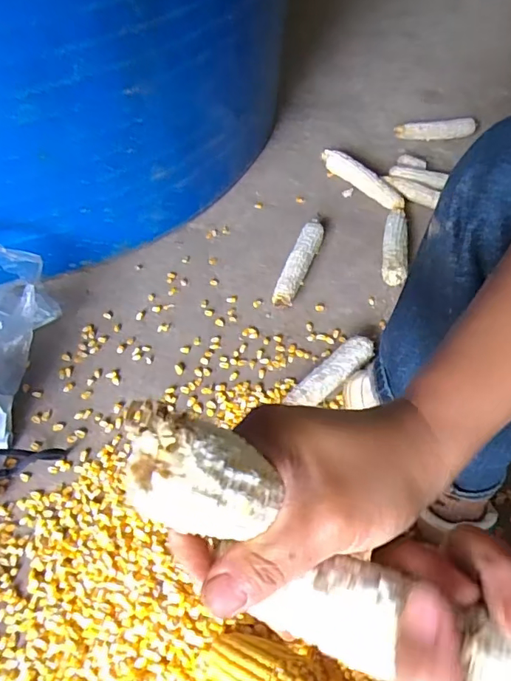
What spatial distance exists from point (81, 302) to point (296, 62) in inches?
30.69

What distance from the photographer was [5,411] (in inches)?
25.21

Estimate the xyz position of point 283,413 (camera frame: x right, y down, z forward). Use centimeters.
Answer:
(1.2, 3.1, 21.6)

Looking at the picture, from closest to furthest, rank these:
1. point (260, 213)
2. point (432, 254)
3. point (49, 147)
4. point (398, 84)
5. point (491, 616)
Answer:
point (491, 616), point (432, 254), point (49, 147), point (260, 213), point (398, 84)

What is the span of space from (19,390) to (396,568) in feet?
2.01

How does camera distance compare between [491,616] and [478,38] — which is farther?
[478,38]

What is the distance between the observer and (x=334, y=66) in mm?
1202

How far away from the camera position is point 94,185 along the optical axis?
706mm

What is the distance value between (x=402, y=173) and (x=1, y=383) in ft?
2.49

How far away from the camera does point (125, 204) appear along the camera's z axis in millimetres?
762

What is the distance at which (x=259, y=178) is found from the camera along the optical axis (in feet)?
3.14

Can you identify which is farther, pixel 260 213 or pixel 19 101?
pixel 260 213

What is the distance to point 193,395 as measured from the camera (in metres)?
0.70

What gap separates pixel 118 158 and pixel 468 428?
0.63 m

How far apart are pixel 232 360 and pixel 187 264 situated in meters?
0.20

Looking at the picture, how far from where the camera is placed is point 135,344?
0.74 m

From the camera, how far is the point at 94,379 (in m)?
0.71

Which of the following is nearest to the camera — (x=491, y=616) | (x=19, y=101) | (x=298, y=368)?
(x=491, y=616)

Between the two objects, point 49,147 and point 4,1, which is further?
point 49,147

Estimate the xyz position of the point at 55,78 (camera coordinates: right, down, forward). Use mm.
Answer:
(-229, -299, 576)

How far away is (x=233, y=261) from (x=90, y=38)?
37.9 cm

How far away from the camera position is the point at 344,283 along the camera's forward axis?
824mm

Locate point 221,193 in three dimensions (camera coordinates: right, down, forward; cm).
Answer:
(-6.2, -26.7, 91.8)
